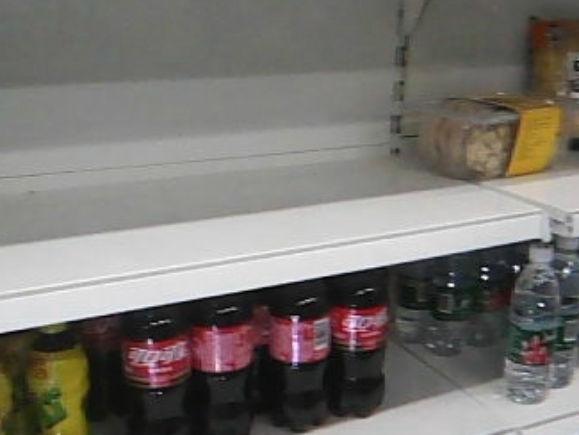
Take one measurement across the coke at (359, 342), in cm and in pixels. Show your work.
True size ≈ 7.0 cm
Edge pixels: (332, 342), (386, 343)
Apparent size = √((386 − 332)² + (343 − 342)²) = 54 px
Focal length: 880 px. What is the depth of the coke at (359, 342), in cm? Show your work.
Distance from the camera = focal length × true size ÷ apparent size = 880 × 7.0 ÷ 54 = 114.1 cm
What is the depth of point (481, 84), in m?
1.336
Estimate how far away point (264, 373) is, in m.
1.112
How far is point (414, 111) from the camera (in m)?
1.291
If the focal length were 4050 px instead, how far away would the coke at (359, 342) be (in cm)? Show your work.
Distance from the camera = focal length × true size ÷ apparent size = 4050 × 7.0 ÷ 54 = 525.0 cm
